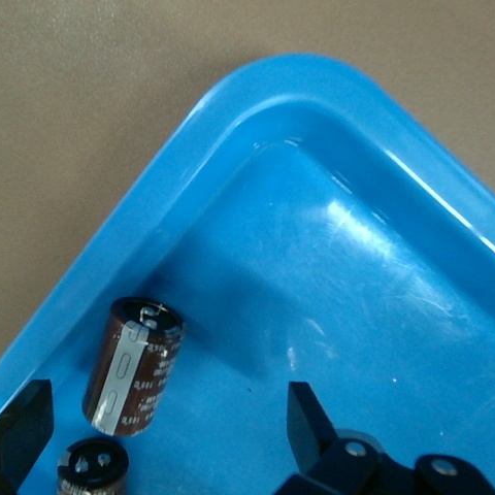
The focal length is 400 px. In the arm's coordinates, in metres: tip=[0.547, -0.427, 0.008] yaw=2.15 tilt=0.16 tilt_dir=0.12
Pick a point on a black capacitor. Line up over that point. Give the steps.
Black capacitor: at (93, 470)
Going straight down, the gripper lands at: (173, 387)
Offset right in the image ≈ -0.033 m
Offset up in the image ≈ -0.030 m
Image right, in the arm's axes = (cos(yaw), sin(yaw)) = (cos(2.15), sin(2.15)) = (-0.547, 0.837)
Image up, in the arm's axes = (-sin(yaw), cos(yaw)) = (-0.837, -0.547)
Move = offset right * image right + offset up * image up = -0.033 * (-0.547, 0.837) + (-0.030) * (-0.837, -0.547) = (0.043, -0.011) m
Target = tip + move = (0.547, -0.427) + (0.043, -0.011) = (0.590, -0.438) m
Distance to move = sqrt(0.043^2 + (-0.011)^2) = 0.044 m
Already lined up (within 0.02 m)? 0.044 >= 0.02, so no
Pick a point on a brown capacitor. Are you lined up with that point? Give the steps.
Brown capacitor: at (133, 366)
Going straight down, the gripper lands at: (173, 387)
Offset right in the image ≈ -0.010 m
Offset up in the image ≈ 0.027 m
Image right, in the arm's axes = (cos(yaw), sin(yaw)) = (cos(2.15), sin(2.15)) = (-0.547, 0.837)
Image up, in the arm's axes = (-sin(yaw), cos(yaw)) = (-0.837, -0.547)
Move = offset right * image right + offset up * image up = -0.010 * (-0.547, 0.837) + 0.027 * (-0.837, -0.547) = (-0.017, -0.023) m
Target = tip + move = (0.547, -0.427) + (-0.017, -0.023) = (0.530, -0.450) m
Distance to move = sqrt((-0.017)^2 + (-0.023)^2) = 0.029 m
Lined up (within 0.02 m)? 0.029 >= 0.02, so no
